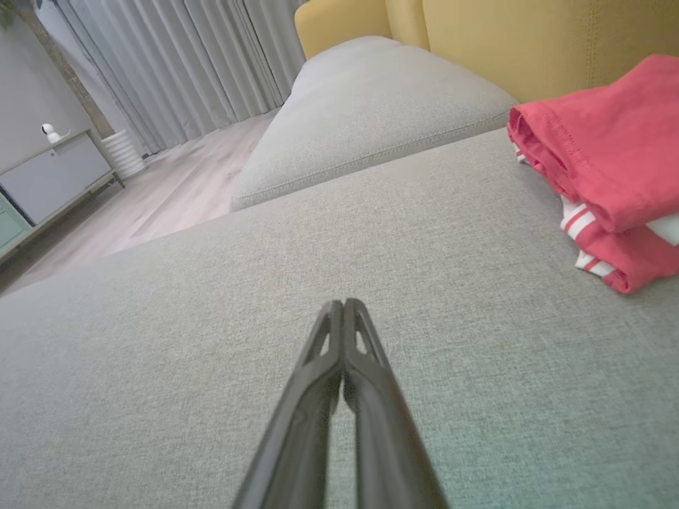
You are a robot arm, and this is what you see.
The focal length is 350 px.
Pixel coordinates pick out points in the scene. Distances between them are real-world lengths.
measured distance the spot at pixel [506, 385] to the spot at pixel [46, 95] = 146.5 inches
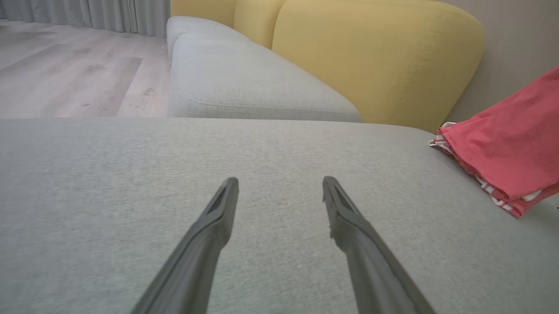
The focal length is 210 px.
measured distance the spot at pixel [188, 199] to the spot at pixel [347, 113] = 22.7 inches
